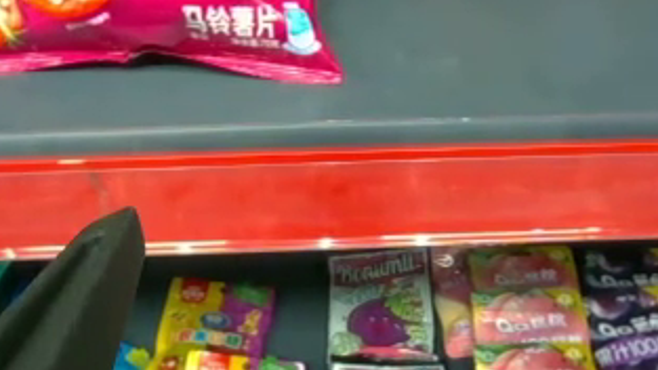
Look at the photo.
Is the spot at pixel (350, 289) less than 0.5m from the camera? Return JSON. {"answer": false}
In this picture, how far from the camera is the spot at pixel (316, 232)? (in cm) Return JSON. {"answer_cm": 26.9}
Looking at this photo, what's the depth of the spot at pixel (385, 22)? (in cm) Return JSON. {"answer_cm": 33.2}
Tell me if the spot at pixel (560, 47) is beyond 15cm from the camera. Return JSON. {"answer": true}
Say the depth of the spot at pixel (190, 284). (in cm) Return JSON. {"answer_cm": 74.6}
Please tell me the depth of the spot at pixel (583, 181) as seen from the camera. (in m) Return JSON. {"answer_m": 0.262}
